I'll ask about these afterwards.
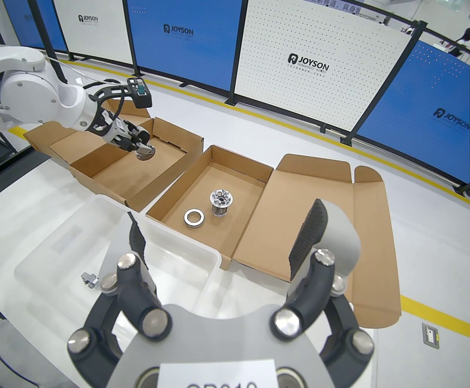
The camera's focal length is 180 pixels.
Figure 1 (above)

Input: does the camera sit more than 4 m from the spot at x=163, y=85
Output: No.
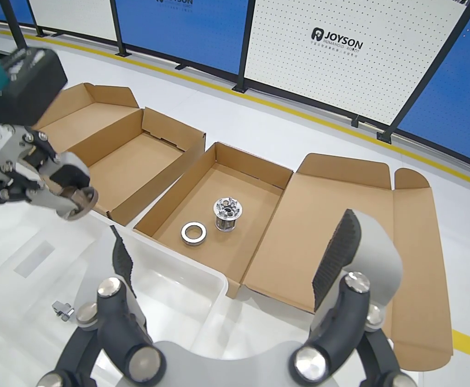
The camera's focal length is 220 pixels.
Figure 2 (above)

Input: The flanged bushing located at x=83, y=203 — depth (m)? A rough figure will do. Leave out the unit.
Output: 0.3
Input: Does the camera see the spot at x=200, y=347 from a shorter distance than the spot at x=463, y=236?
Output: Yes.
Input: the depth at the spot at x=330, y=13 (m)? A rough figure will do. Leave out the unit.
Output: 1.4
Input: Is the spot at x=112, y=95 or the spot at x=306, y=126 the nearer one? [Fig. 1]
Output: spot at x=112, y=95
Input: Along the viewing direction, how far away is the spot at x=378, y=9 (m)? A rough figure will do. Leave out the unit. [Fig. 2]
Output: 1.3
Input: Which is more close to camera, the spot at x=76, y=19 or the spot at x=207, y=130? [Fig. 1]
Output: spot at x=207, y=130
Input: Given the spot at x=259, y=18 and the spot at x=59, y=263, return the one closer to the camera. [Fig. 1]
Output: spot at x=59, y=263
